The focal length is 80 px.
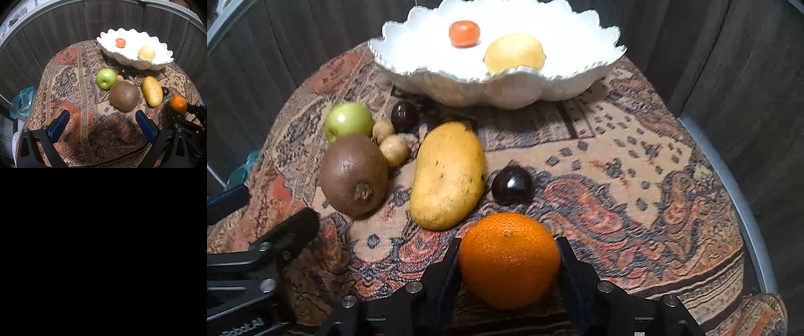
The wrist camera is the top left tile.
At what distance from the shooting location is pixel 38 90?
216mm

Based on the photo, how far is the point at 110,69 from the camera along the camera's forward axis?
0.18 meters

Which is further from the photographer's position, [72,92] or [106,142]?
[72,92]

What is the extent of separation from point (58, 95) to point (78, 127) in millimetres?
101

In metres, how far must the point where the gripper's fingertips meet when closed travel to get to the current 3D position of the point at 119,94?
0.04

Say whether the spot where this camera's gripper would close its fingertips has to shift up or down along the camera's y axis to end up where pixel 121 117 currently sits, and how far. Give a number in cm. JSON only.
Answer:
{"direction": "down", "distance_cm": 2.5}

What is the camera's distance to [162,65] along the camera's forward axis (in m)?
0.15

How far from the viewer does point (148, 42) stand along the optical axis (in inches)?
11.21

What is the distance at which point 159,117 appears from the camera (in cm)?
13.8

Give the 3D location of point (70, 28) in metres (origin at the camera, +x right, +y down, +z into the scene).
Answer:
(-0.192, -0.356, 0.347)

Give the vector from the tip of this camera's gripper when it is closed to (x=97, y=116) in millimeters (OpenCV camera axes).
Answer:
(-11, 24, 23)

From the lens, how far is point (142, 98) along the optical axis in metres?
0.17

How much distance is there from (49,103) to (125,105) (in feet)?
0.61

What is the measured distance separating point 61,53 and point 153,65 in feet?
1.22

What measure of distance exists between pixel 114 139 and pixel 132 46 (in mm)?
353

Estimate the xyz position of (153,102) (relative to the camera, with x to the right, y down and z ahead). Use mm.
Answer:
(106, 30, 141)

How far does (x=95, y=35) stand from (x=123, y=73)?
411 millimetres

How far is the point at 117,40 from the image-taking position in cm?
27.8

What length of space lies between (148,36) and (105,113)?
0.38 m

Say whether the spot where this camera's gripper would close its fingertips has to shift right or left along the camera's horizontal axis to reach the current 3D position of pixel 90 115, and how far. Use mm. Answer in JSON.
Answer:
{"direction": "left", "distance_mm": 24}

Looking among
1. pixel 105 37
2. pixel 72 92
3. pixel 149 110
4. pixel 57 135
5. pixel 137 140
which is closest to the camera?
pixel 57 135

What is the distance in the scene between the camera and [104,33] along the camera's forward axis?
26.8 centimetres

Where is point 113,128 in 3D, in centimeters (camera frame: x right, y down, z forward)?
(2.2, 7.8, 13.8)

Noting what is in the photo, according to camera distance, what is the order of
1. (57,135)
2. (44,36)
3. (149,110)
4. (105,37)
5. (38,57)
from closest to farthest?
(57,135), (149,110), (105,37), (44,36), (38,57)

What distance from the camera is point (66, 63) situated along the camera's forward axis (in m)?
0.26

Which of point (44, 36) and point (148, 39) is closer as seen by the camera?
point (148, 39)
